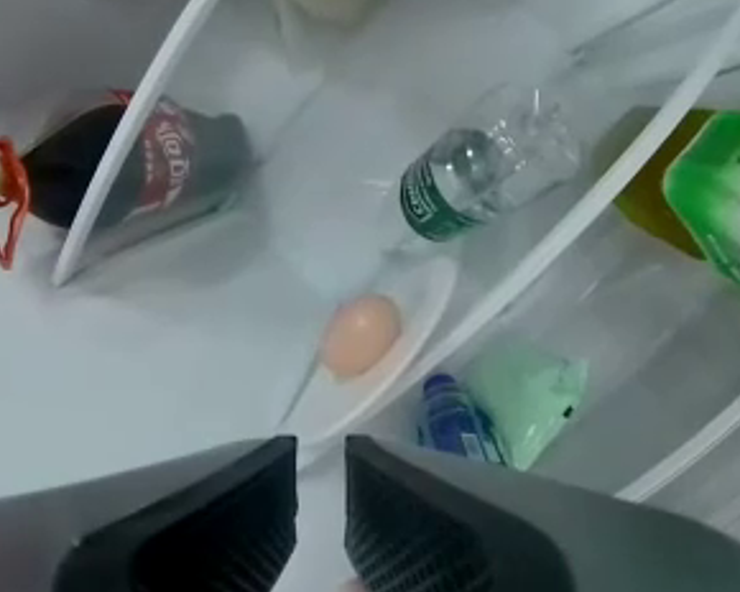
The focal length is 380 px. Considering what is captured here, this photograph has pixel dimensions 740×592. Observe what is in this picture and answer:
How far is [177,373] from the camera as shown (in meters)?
0.243

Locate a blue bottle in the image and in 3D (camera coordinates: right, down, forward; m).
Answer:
[458,417], at (0.079, 0.108, 0.340)

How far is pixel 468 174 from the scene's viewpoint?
0.213 metres

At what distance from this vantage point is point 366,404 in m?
0.200

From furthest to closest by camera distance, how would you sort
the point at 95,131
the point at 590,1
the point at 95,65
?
the point at 95,65, the point at 590,1, the point at 95,131

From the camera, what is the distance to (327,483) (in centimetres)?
26.9

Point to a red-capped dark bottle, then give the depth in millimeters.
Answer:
(65, 162), 178 millimeters

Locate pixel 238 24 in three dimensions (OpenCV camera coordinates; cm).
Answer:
(-14.8, -32.2, 37.4)

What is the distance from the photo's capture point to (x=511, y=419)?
330 mm

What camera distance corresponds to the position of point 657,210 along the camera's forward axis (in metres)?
0.279

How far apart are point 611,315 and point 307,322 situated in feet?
1.179

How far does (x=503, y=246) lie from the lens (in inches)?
16.60

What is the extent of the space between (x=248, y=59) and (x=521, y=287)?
1.346 feet

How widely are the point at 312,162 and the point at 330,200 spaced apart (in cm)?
5.1

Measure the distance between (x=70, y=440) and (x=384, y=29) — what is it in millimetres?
460

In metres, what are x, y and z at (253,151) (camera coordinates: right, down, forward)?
(-0.139, -0.176, 0.434)

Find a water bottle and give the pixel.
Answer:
[481,177]

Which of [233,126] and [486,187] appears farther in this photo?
[233,126]

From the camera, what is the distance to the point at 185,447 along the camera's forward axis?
0.689 ft

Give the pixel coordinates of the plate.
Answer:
[419, 287]

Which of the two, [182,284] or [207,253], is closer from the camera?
[182,284]
